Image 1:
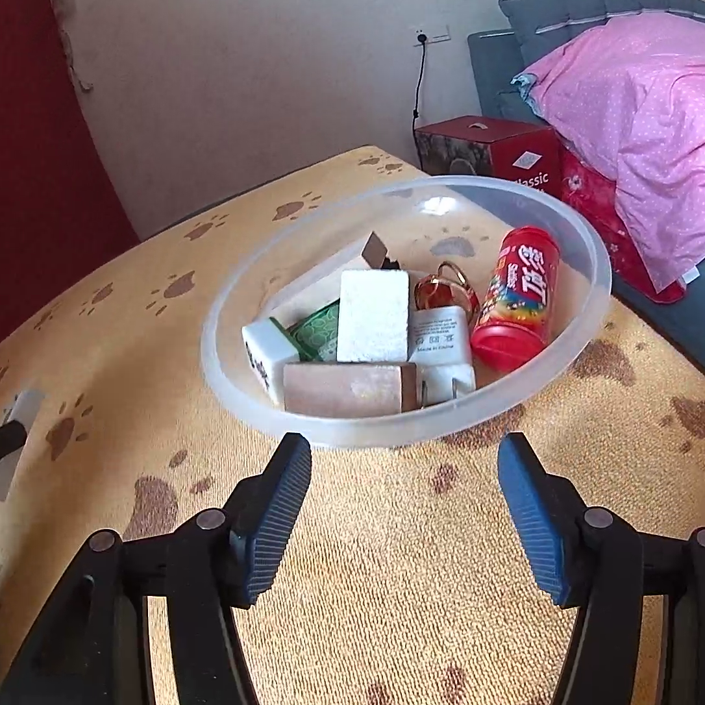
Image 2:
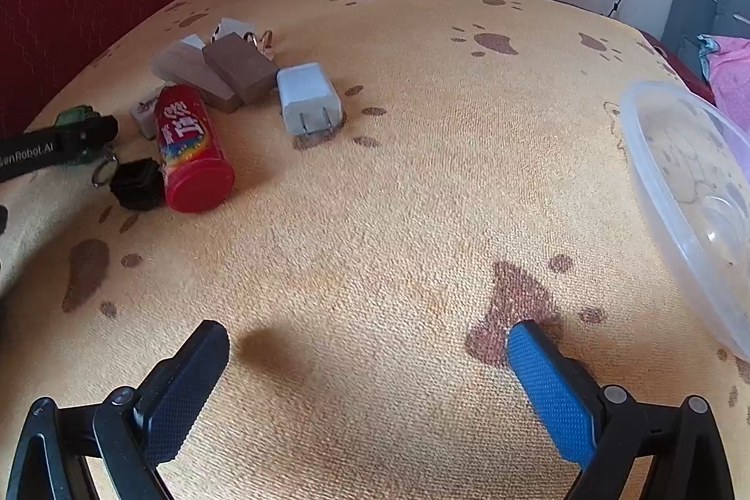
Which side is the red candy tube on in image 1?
right
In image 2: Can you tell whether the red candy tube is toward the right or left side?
left
